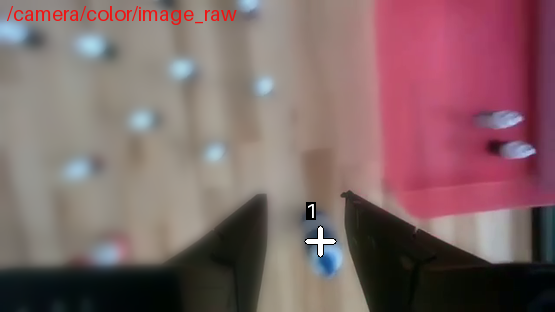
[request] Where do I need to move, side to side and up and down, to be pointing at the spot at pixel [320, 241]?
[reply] right by 25 mm, then down by 110 mm
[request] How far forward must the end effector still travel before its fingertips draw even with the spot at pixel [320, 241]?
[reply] approx. 122 mm
